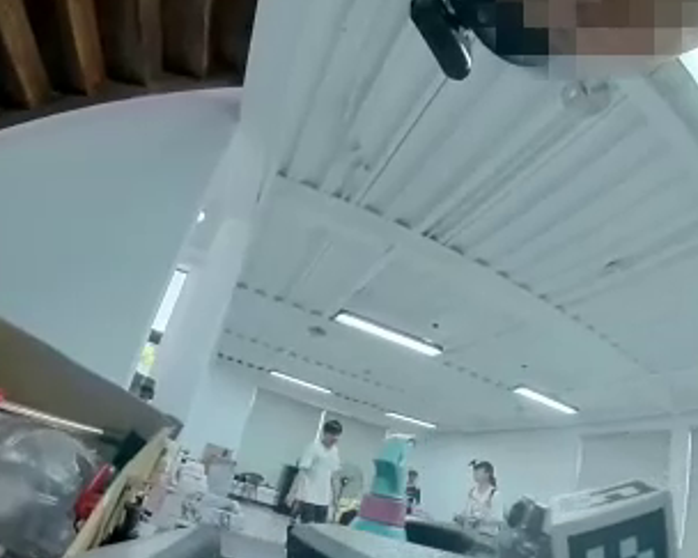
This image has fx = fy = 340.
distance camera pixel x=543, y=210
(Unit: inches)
88.0
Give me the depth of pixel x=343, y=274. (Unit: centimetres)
326.8
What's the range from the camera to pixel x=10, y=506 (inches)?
12.8
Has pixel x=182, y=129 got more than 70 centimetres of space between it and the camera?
yes
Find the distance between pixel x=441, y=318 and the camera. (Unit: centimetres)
355.9
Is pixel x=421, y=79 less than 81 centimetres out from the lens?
no
